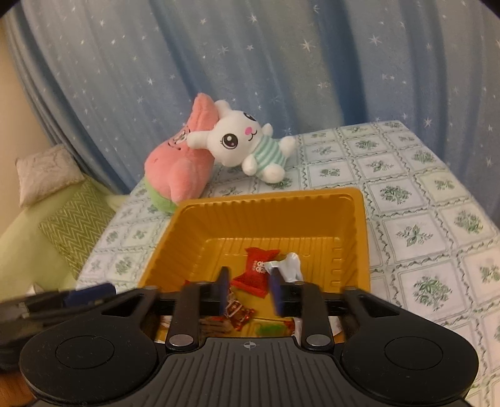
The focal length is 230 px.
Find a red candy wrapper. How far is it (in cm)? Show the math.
Position in the image: (252, 280)
Endpoints: (247, 291), (260, 249)
Span in pixels = sqrt((260 - 247)^2 + (291 - 249)^2) = 44 px
Actual span ≈ 5.8 cm
Distance = focal length * actual span / span in pixels = 230 * 5.8 / 44 = 30.3 cm
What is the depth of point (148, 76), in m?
0.654
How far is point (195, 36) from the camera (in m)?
0.505
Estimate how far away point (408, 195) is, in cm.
30.9
